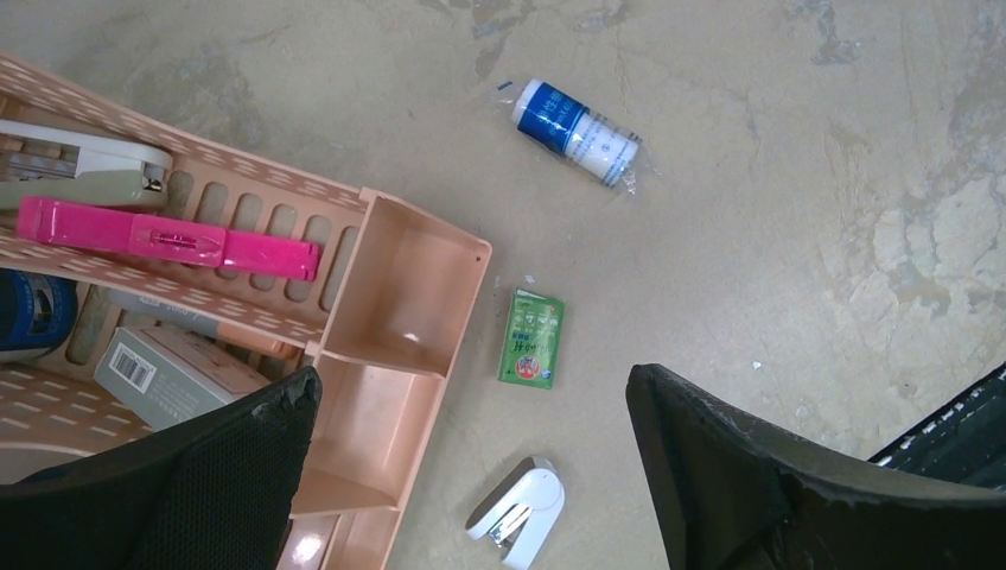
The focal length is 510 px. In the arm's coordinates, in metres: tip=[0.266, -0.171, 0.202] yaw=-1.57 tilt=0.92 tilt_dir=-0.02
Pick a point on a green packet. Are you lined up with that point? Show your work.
Green packet: pixel (530, 340)
Going straight down, the gripper lands at: (491, 352)
Error right in the picture ≈ 0.025 m
Error up in the picture ≈ 0.008 m
Picture right, in the arm's axes = (cos(yaw), sin(yaw)) = (cos(-1.57), sin(-1.57)) = (0.001, -1.000)
Picture up, in the arm's axes = (-sin(yaw), cos(yaw)) = (1.000, 0.001)
Move = error right × picture right + error up × picture up = 0.025 × (0.001, -1.000) + 0.008 × (1.000, 0.001) = (0.008, -0.025) m
Target = tip + move = (0.266, -0.171) + (0.008, -0.025) = (0.274, -0.196) m
Length of the move = √(0.008² + (-0.025)²) = 0.026 m
Lined up (within 0.02 m)? 0.026 ≥ 0.02, so no
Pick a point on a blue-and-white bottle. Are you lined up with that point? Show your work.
Blue-and-white bottle: pixel (578, 130)
Going straight down, the gripper lands at: (491, 352)
Error right in the picture ≈ 0.053 m
Error up in the picture ≈ 0.138 m
Picture right, in the arm's axes = (cos(yaw), sin(yaw)) = (cos(-1.57), sin(-1.57)) = (0.001, -1.000)
Picture up, in the arm's axes = (-sin(yaw), cos(yaw)) = (1.000, 0.001)
Move = error right × picture right + error up × picture up = 0.053 × (0.001, -1.000) + 0.138 × (1.000, 0.001) = (0.138, -0.053) m
Target = tip + move = (0.266, -0.171) + (0.138, -0.053) = (0.404, -0.224) m
Length of the move = √(0.138² + (-0.053)²) = 0.148 m
Lined up (within 0.02 m)? 0.148 ≥ 0.02, so no
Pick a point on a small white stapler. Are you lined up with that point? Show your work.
Small white stapler: pixel (520, 513)
Going straight down, the gripper lands at: (491, 352)
Error right in the picture ≈ 0.018 m
Error up in the picture ≈ -0.097 m
Picture right, in the arm's axes = (cos(yaw), sin(yaw)) = (cos(-1.57), sin(-1.57)) = (0.001, -1.000)
Picture up, in the arm's axes = (-sin(yaw), cos(yaw)) = (1.000, 0.001)
Move = error right × picture right + error up × picture up = 0.018 × (0.001, -1.000) + (-0.097) × (1.000, 0.001) = (-0.097, -0.018) m
Target = tip + move = (0.266, -0.171) + (-0.097, -0.018) = (0.169, -0.189) m
Length of the move = √((-0.097)² + (-0.018)²) = 0.099 m
Lined up (within 0.02 m)? 0.099 ≥ 0.02, so no
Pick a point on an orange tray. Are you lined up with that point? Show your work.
Orange tray: pixel (415, 255)
Going straight down, the gripper lands at: (491, 352)
Error right in the picture ≈ -0.050 m
Error up in the picture ≈ 0.063 m
Picture right, in the arm's axes = (cos(yaw), sin(yaw)) = (cos(-1.57), sin(-1.57)) = (0.001, -1.000)
Picture up, in the arm's axes = (-sin(yaw), cos(yaw)) = (1.000, 0.001)
Move = error right × picture right + error up × picture up = -0.050 × (0.001, -1.000) + 0.063 × (1.000, 0.001) = (0.063, 0.050) m
Target = tip + move = (0.266, -0.171) + (0.063, 0.050) = (0.329, -0.121) m
Length of the move = √(0.063² + 0.050²) = 0.080 m
Lined up (within 0.02 m)? 0.080 ≥ 0.02, so no
